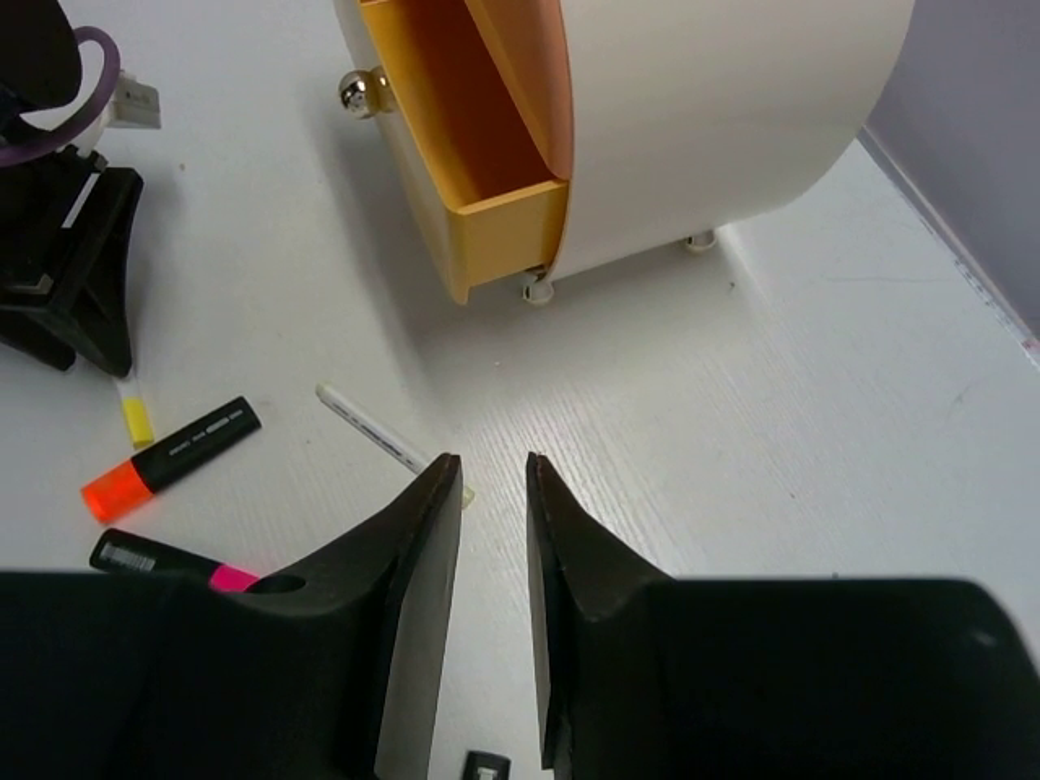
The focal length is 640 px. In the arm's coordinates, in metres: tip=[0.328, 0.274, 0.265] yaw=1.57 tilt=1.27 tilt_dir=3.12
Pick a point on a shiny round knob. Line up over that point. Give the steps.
Shiny round knob: pixel (361, 90)
Going straight down, the gripper lands at: (482, 580)
Gap right in the image ≈ -0.069 m
Gap up in the image ≈ 0.220 m
Image right, in the arm's axes = (cos(yaw), sin(yaw)) = (cos(1.57), sin(1.57)) = (0.001, 1.000)
Image up, in the arm's axes = (-sin(yaw), cos(yaw)) = (-1.000, 0.001)
Move = gap right × image right + gap up × image up = -0.069 × (0.001, 1.000) + 0.220 × (-1.000, 0.001) = (-0.220, -0.069) m
New position = tip + move = (0.328, 0.274) + (-0.220, -0.069) = (0.108, 0.205) m
Distance to move = √((-0.220)² + (-0.069)²) = 0.231 m
Lined up before the move (within 0.02 m)? 0.231 ≥ 0.02, so no
